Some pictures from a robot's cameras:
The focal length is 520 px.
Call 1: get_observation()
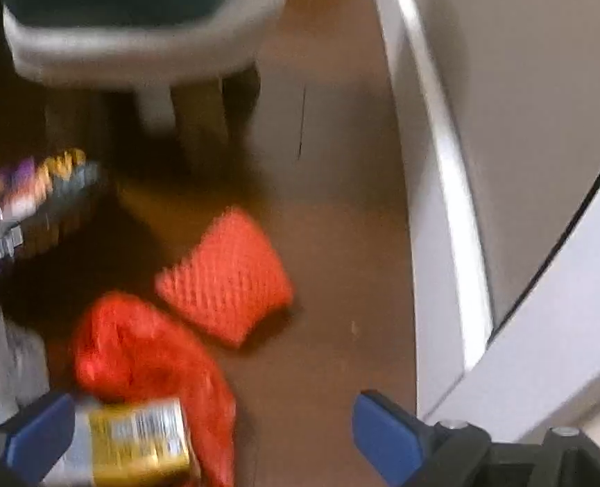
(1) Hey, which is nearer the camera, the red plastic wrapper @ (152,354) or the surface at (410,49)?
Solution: The red plastic wrapper @ (152,354)
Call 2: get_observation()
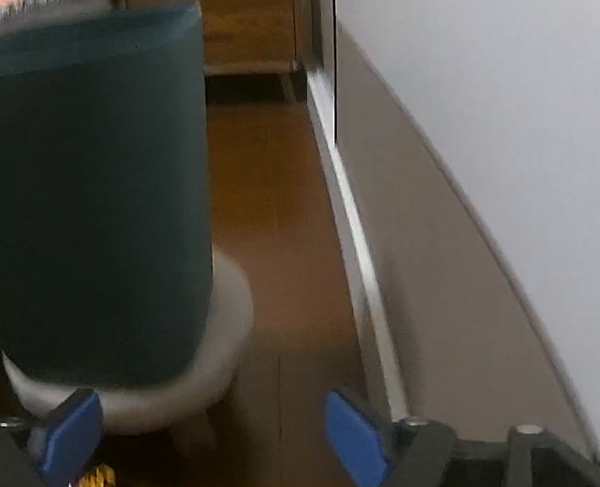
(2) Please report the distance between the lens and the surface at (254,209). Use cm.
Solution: 98.8 centimeters
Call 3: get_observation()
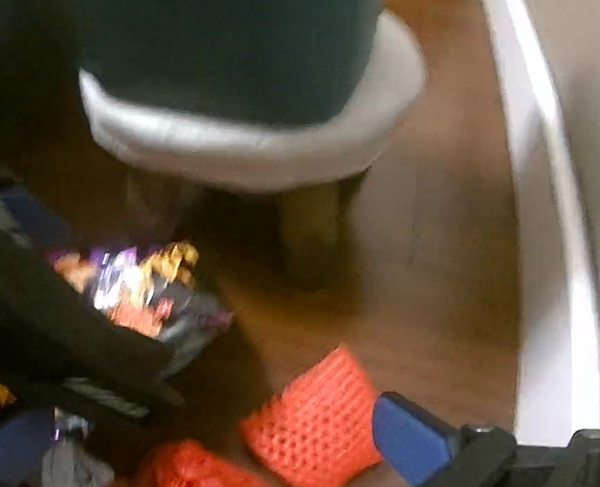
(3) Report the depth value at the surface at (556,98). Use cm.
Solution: 47.1 centimeters
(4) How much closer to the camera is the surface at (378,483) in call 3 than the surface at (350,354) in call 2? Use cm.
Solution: 34.4 centimeters
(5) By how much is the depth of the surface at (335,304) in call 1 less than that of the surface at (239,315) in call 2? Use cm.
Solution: 8.6 centimeters
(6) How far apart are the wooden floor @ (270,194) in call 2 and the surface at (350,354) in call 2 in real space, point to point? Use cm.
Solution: 44.5 centimeters
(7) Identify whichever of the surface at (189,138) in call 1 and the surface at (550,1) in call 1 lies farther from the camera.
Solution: The surface at (189,138) in call 1
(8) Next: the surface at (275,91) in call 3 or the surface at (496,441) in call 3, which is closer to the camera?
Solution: The surface at (496,441) in call 3
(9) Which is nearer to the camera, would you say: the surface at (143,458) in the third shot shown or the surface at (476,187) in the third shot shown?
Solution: The surface at (143,458) in the third shot shown
